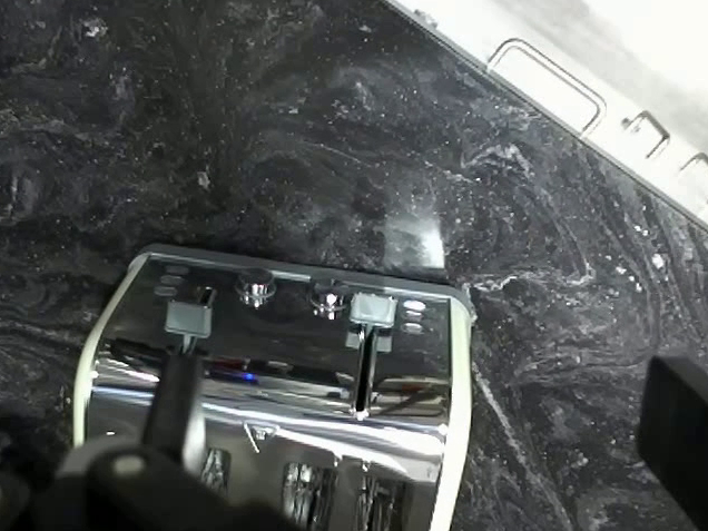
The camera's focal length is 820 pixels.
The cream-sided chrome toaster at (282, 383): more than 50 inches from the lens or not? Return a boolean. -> false
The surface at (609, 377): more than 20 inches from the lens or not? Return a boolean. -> true
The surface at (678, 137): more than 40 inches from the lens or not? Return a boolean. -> false
